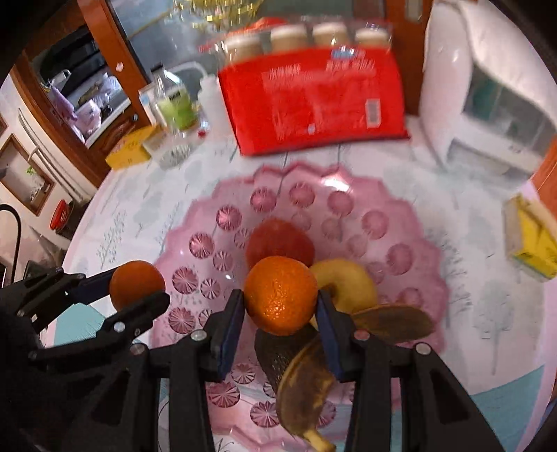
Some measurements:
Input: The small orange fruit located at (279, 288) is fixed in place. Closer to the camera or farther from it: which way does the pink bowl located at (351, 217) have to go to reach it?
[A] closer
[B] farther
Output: A
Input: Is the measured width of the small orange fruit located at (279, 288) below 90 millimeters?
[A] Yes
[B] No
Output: A
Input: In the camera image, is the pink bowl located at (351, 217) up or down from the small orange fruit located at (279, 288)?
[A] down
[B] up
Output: B
